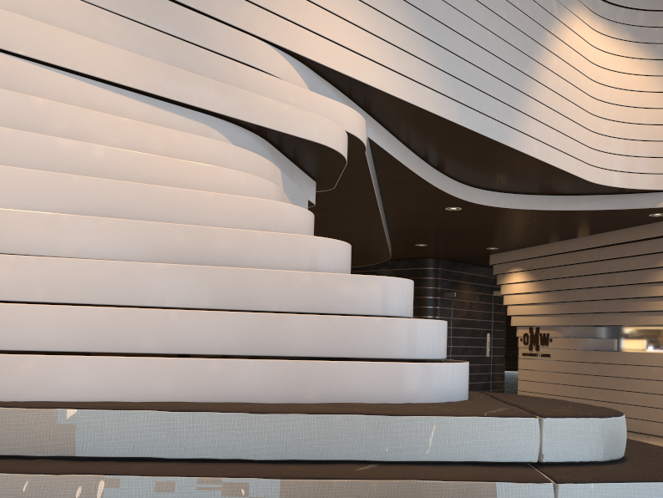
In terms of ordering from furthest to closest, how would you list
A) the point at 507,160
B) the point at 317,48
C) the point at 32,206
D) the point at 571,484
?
the point at 507,160 > the point at 317,48 > the point at 32,206 > the point at 571,484

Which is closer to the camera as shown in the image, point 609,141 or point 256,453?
point 256,453

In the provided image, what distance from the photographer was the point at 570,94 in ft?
24.8

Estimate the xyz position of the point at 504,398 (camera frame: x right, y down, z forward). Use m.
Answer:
(0.79, 0.68, 3.29)

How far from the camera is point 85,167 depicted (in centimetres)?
323

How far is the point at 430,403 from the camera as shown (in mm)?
2893

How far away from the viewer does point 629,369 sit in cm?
990

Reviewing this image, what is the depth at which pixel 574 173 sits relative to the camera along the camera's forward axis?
24.8ft

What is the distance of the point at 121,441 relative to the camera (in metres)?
2.39

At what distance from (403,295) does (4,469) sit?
5.68 ft

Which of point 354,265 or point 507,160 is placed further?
point 354,265

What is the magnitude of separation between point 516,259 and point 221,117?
891cm

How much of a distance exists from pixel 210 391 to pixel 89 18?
1.96m

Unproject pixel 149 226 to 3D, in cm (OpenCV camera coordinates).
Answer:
(-74, -9, 302)

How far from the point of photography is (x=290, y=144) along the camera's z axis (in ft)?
15.2

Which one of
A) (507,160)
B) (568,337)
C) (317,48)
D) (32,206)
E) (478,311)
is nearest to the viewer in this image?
(32,206)

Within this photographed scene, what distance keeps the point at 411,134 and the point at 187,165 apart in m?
3.16

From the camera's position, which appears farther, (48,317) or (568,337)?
(568,337)

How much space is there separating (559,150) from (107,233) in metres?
5.42

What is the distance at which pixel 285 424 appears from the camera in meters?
2.44

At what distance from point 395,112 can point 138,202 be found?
9.84 feet

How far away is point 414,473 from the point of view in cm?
232

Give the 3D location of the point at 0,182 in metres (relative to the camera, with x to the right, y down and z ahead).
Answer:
(-1.28, -0.25, 2.90)
